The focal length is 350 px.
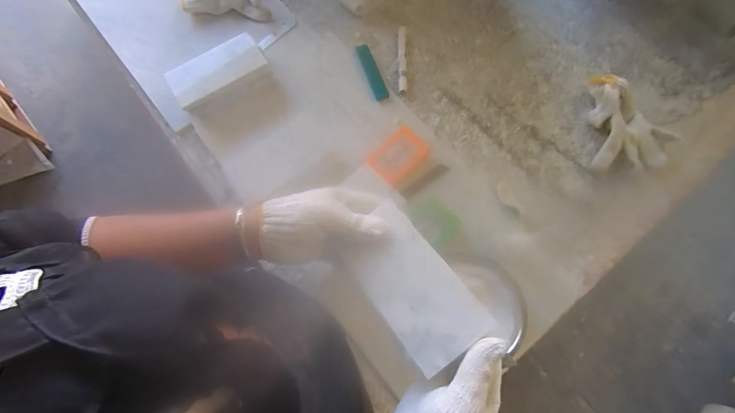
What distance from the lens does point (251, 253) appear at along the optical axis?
0.340 metres

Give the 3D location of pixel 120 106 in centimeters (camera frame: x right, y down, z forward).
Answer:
(-112.7, -45.7, 159.3)

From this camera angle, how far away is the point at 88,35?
1.616 m

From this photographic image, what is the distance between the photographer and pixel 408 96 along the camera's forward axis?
2.013ft

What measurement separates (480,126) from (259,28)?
0.447 meters

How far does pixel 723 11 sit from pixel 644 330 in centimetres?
109.9

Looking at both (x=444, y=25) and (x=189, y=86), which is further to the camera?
(x=444, y=25)

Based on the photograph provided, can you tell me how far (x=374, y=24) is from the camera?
66.1 centimetres

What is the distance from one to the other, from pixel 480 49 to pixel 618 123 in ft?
0.858

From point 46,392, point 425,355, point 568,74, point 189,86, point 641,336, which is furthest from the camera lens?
point 641,336

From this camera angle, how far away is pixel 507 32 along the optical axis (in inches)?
25.67

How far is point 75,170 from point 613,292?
2.306 metres

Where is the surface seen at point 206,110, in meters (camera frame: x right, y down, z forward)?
(-0.268, -0.160, 0.583)

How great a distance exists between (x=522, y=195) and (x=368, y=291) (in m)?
0.343

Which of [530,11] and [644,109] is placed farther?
[530,11]

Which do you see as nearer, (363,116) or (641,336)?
(363,116)

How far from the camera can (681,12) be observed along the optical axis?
0.627 m

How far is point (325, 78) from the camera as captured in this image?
61.9 cm

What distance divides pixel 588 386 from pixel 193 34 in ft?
5.321

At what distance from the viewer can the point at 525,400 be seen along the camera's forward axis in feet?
4.331

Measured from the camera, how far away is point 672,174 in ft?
1.804

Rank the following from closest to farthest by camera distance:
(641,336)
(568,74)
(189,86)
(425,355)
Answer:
(425,355) → (189,86) → (568,74) → (641,336)

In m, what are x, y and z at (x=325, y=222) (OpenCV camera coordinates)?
(-0.039, 0.014, 0.326)
